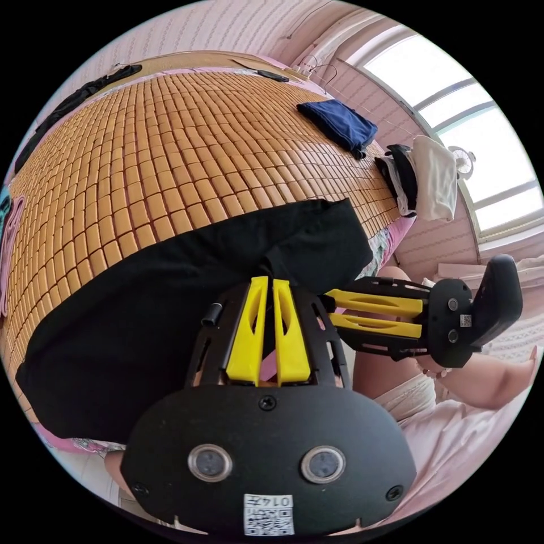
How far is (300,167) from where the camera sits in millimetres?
307

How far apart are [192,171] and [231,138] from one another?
12.9 cm

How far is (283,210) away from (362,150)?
52.7 cm

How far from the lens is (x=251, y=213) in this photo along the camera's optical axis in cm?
22.3

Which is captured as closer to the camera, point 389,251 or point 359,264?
point 359,264

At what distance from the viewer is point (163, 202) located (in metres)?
0.19

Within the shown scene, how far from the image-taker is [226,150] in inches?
9.73

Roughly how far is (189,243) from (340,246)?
253mm

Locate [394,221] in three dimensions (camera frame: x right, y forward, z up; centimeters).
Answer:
(45.0, 46.8, 18.9)

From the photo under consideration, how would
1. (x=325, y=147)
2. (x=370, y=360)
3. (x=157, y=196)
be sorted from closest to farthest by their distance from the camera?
1. (x=157, y=196)
2. (x=370, y=360)
3. (x=325, y=147)

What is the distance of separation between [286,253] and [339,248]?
117 millimetres

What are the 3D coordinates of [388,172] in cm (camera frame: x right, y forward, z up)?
(49.4, 49.4, 43.2)

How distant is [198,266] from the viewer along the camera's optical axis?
7.23 inches

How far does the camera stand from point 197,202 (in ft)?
0.68

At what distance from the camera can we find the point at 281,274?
0.732 ft

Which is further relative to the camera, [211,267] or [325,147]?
[325,147]

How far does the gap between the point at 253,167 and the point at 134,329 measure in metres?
0.31

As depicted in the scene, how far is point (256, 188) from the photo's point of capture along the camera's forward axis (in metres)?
0.25

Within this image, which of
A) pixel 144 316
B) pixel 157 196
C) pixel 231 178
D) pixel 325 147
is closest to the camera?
pixel 144 316

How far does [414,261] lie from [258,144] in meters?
1.87

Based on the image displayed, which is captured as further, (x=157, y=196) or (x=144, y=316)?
(x=157, y=196)

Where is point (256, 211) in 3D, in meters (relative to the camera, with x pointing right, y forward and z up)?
(-0.023, 0.227, 0.089)

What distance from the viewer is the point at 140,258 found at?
0.15m
